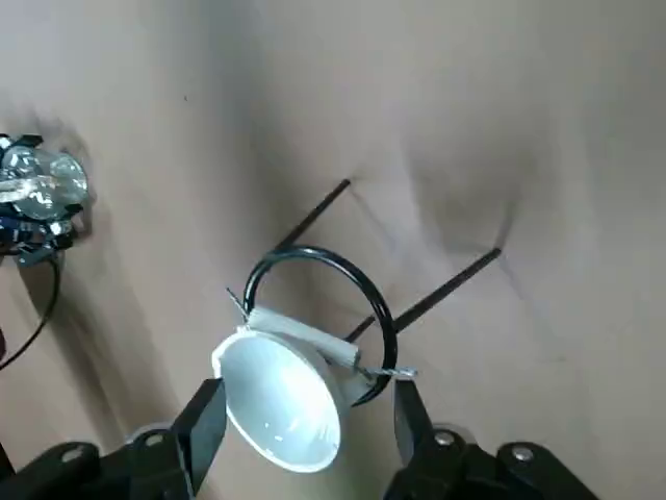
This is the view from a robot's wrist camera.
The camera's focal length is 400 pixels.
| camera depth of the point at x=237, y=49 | 30 centimetres |
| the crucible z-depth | 18 centimetres |
